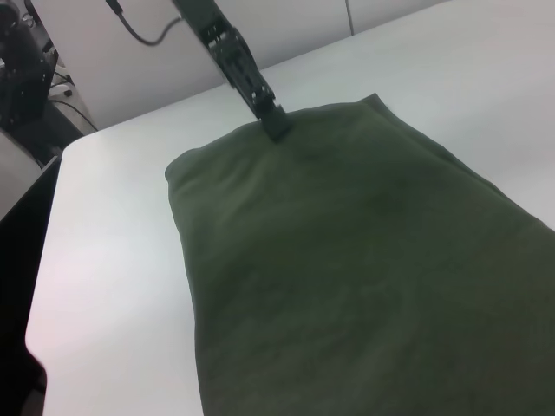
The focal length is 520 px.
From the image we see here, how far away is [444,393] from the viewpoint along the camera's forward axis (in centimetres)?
26.4

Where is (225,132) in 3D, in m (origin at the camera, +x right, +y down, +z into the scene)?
(-0.066, -0.090, 0.611)

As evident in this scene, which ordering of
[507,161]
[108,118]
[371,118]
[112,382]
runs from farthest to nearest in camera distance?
[108,118]
[371,118]
[507,161]
[112,382]

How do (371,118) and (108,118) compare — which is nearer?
(371,118)

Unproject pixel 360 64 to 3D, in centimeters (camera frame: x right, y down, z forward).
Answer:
(9.8, -18.3, 66.4)

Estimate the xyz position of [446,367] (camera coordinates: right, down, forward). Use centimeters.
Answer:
(8.5, 8.2, 27.5)

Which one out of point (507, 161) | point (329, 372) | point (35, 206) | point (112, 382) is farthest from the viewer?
point (35, 206)

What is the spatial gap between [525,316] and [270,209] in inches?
8.23

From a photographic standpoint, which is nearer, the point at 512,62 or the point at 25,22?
the point at 512,62

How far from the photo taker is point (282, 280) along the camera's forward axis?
362 millimetres

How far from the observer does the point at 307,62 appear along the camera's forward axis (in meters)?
0.722

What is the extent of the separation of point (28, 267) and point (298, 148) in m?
0.358

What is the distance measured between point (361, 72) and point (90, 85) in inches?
14.70

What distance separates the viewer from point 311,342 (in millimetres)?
311

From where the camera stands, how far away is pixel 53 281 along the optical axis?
1.507ft

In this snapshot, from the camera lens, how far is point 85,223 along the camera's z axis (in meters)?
0.527

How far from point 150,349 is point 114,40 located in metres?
0.496

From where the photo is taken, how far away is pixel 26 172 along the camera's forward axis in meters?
1.601

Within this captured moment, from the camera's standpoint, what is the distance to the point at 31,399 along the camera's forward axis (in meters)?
0.571

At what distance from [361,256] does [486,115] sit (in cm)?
21.0

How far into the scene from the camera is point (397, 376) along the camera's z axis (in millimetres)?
279

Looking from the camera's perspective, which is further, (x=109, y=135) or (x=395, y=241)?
(x=109, y=135)

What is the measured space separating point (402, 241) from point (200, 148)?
0.883 ft
